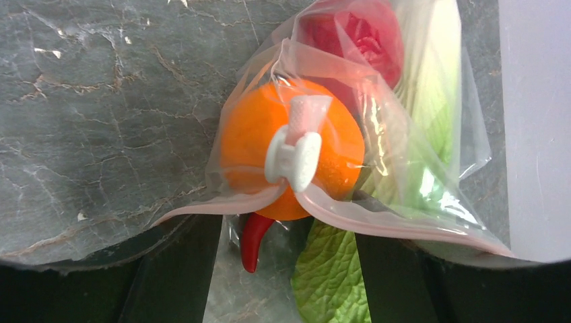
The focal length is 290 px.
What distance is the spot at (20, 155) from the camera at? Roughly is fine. 12 cm
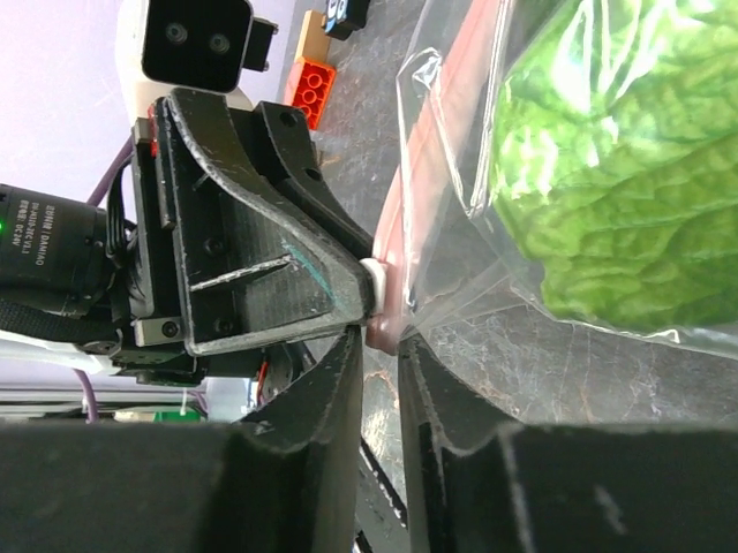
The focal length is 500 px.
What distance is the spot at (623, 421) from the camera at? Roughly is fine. 16 cm
